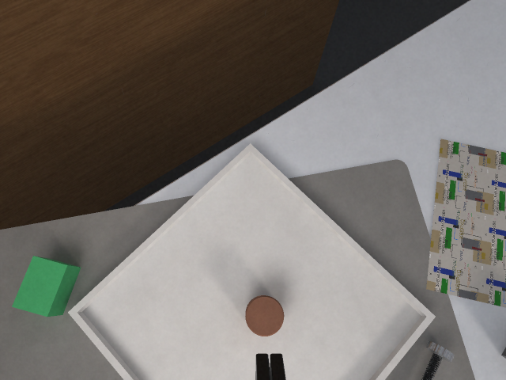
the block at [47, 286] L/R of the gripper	left
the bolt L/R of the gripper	right
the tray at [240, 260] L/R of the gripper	left
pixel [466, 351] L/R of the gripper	right
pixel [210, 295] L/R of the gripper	left
